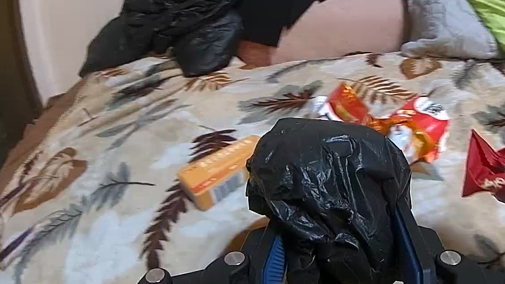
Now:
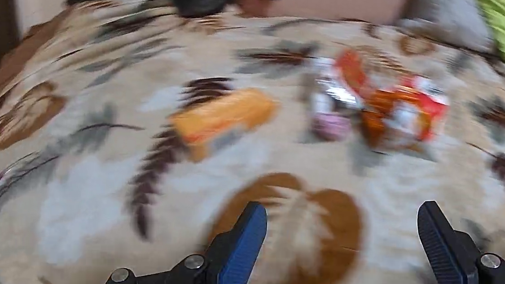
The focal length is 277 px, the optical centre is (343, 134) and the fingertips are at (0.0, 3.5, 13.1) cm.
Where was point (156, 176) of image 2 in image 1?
[169, 224]
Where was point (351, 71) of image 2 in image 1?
[347, 105]
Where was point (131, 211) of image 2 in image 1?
[146, 256]
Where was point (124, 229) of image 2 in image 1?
[140, 273]
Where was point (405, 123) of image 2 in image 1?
[404, 146]
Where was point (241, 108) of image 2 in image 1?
[240, 155]
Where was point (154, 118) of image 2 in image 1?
[165, 174]
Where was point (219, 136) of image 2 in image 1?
[223, 184]
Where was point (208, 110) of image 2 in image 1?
[209, 161]
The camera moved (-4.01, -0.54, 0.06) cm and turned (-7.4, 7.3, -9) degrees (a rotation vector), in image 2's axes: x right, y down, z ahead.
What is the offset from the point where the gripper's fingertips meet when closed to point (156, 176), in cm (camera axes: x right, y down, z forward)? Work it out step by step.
Match in image 1: (169, 224)
Lens distortion: too large to triangulate
Estimated depth ≈ 19.6 cm
Right of the camera ≈ -16.0 cm
Down from the camera ≈ 3.6 cm
Offset = (right, down, depth) - fingertips = (-16.0, 3.6, 19.6) - (0.0, 3.5, 13.1) = (-16.0, 0.1, 6.5) cm
Between the fingers? no
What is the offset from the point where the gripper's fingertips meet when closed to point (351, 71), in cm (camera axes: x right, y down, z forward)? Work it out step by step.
Match in image 1: (347, 105)
Lens distortion: small
With the camera's turn undone = (347, 105) rotated by (7.4, -7.3, 9) degrees = (319, 66)
Parallax in x = 319 - 351 = -32 px
Pixels from centre = 319 - 343 = -24 px
Depth = (focal length * move right - pixels from centre * move ahead) / parallax = (277 * (-4.01) - (-24) * 0.06) / (-32) = (-1110.77 - (-1.44)) / (-32) = -1109.33 / (-32) = 34.7 cm
Right of the camera = (x - centre x) * depth / focal length = (351 - 343) * 34.7 / 277 = 1.0 cm
Down from the camera = (y - centre y) * depth / focal length = (71 - 134) * 34.7 / 277 = -7.9 cm
Offset = (right, down, depth) - fingertips = (1.0, -7.9, 34.7) - (0.0, 3.5, 13.1) = (1.0, -11.4, 21.6) cm
Between the fingers? no
